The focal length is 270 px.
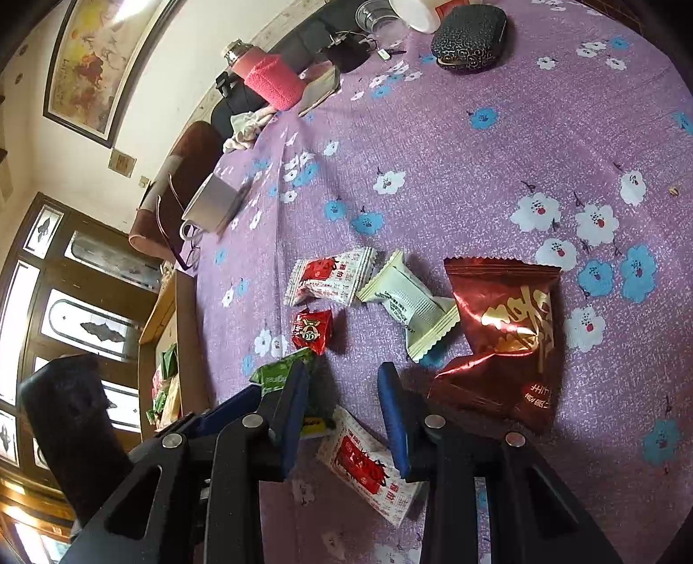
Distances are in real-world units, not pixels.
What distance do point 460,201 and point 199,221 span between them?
355mm

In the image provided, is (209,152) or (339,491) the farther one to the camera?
(209,152)

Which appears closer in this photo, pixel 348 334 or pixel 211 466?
pixel 211 466

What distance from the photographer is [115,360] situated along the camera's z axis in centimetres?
209.2

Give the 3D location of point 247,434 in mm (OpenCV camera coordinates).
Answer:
(-29, 45, 68)

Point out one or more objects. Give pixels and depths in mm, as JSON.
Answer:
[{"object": "white-red packet", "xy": [371, 471], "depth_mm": 111}, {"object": "dark red snack packet", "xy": [504, 329], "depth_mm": 84}]

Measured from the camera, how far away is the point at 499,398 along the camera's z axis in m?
0.083

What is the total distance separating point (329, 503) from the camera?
4.82 inches

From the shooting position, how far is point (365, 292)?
0.151 m

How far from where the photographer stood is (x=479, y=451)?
0.063m

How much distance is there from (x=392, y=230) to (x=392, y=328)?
0.063 m

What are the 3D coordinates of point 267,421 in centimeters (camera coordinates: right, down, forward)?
(-2.5, 4.4, 7.5)

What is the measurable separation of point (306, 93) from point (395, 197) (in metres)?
0.366

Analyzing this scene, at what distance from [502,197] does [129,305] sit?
11.444ft

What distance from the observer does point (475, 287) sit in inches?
3.87

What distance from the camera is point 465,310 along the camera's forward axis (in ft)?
0.321

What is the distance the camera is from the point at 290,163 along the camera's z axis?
0.307 metres

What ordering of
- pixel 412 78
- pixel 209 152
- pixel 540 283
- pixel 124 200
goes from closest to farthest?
1. pixel 540 283
2. pixel 412 78
3. pixel 209 152
4. pixel 124 200
